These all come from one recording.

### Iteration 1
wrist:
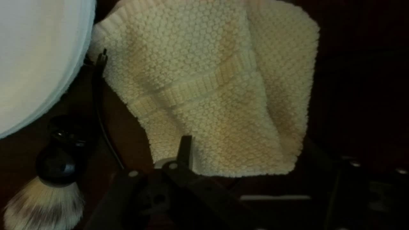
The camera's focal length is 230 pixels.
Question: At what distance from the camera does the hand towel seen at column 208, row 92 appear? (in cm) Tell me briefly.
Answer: Roughly 16.9 cm from the viewpoint.

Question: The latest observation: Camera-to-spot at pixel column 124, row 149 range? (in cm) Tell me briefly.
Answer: About 23.0 cm from the camera.

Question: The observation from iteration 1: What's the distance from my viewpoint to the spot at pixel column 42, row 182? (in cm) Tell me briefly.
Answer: Depth: 19.4 cm.


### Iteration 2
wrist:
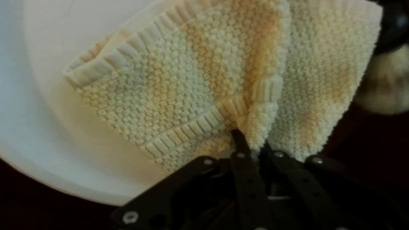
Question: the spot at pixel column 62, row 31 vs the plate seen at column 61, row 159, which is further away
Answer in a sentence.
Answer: It would be the plate seen at column 61, row 159.

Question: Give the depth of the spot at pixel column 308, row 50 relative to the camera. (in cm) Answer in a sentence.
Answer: I'd estimate 14.9 cm.


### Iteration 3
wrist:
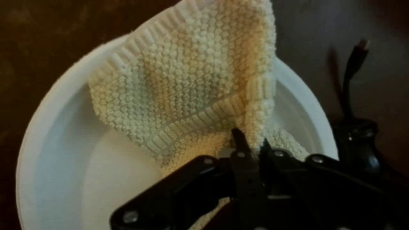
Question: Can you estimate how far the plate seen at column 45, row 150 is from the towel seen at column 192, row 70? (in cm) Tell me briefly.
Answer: Estimated: 11.5 cm.


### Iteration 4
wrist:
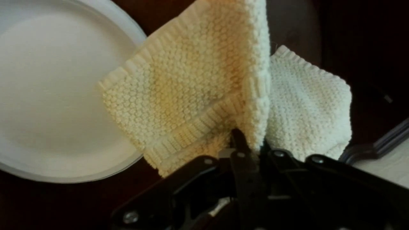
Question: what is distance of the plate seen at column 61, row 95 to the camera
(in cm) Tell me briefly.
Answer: Approximately 29.9 cm.

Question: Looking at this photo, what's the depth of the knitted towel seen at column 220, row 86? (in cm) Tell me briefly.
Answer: Around 16.8 cm.

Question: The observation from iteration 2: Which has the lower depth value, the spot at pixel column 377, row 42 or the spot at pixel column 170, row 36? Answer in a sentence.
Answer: The spot at pixel column 170, row 36 is the nearer one.

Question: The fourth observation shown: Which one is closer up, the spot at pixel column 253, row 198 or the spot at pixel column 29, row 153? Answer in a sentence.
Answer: The spot at pixel column 253, row 198 is the nearer one.

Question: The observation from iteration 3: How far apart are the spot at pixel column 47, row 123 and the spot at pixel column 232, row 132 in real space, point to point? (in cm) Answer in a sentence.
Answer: That's roughly 12.6 cm.

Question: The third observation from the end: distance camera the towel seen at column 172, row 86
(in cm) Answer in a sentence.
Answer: I'd say 15.4 cm.

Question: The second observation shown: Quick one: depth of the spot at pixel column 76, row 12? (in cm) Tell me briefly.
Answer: 14.2 cm, roughly.

